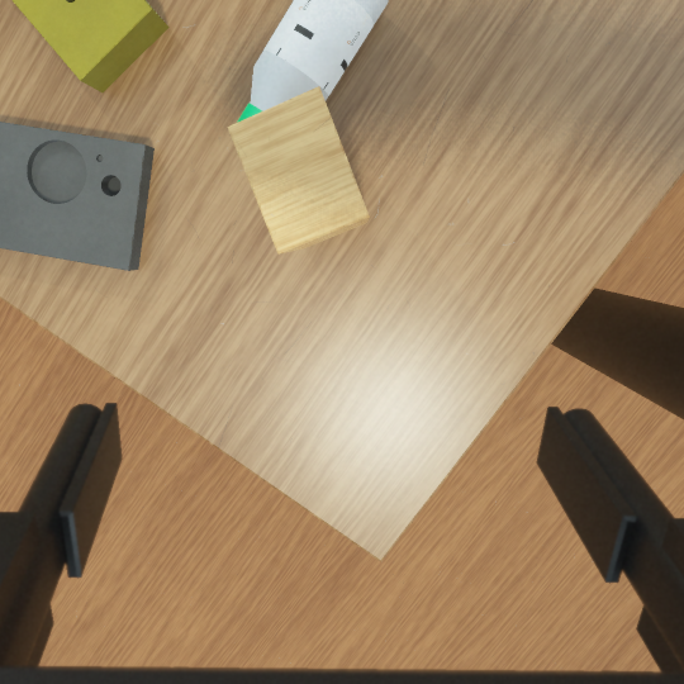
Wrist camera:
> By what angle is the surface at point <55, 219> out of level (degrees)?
0
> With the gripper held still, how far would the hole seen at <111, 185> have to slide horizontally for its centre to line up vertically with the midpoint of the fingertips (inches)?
6.7
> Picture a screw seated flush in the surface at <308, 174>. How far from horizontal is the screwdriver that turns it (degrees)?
90
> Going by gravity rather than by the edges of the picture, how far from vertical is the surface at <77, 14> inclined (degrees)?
90
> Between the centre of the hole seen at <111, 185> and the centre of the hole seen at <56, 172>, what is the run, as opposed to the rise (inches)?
1.5
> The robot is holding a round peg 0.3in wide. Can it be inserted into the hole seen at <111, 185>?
yes
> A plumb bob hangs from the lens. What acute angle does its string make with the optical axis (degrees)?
9
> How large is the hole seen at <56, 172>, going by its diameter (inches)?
1.6
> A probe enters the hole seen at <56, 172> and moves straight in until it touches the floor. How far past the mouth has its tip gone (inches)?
0.3
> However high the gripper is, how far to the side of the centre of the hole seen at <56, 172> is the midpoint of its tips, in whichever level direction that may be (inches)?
8.1
